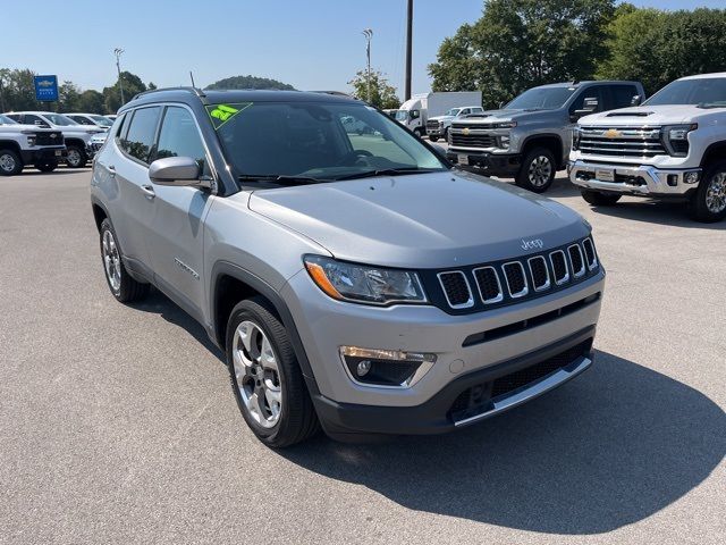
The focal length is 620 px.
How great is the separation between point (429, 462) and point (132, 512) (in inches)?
54.3

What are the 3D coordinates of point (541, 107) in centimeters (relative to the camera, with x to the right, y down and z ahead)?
(345, -319, 1194)

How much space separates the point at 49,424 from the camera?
3.45 metres

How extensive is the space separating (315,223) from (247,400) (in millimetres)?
1111

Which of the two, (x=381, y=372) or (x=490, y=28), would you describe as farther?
(x=490, y=28)

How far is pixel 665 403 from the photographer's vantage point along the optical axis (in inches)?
140

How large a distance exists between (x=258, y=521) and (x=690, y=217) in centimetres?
801

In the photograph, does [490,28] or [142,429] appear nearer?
[142,429]

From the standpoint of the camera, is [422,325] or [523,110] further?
[523,110]

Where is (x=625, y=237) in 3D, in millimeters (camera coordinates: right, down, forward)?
(3324, -438, 7820)

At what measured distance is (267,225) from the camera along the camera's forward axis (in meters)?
2.93

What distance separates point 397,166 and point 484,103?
53748 millimetres

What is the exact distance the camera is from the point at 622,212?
9.56 metres

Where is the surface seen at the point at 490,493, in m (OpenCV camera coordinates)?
(0.57, 0.99, 2.78)

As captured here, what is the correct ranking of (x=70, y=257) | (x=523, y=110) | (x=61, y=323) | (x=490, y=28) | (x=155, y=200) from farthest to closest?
1. (x=490, y=28)
2. (x=523, y=110)
3. (x=70, y=257)
4. (x=61, y=323)
5. (x=155, y=200)

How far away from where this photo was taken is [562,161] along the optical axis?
1178cm

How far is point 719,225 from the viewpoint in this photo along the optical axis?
845 cm

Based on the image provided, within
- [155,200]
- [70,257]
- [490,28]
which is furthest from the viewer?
[490,28]

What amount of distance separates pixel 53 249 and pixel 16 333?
11.3ft

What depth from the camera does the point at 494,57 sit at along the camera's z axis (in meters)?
53.6

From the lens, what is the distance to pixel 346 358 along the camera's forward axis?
2578 millimetres

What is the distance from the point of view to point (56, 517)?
2.66m

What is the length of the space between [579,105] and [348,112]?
29.0ft
